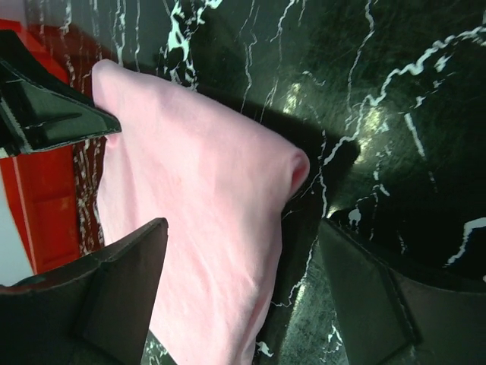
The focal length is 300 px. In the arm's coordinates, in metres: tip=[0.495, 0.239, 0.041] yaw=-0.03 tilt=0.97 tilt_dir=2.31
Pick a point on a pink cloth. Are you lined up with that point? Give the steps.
Pink cloth: pixel (190, 161)
Spot straight below the gripper: (258, 218)
Error right in the picture ≈ -0.059 m
Error up in the picture ≈ 0.024 m
Picture right, in the arm's axes = (cos(yaw), sin(yaw)) = (cos(-0.03), sin(-0.03)) = (1.000, -0.030)
Picture up, in the arm's axes = (-sin(yaw), cos(yaw)) = (0.030, 1.000)
Move = error right × picture right + error up × picture up = -0.059 × (1.000, -0.030) + 0.024 × (0.030, 1.000) = (-0.058, 0.026) m
New position = tip + move = (0.495, 0.239) + (-0.058, 0.026) = (0.437, 0.265) m
Distance to move = √((-0.058)² + 0.026²) = 0.064 m
Lined up (within 0.02 m)? 0.064 ≥ 0.02, so no
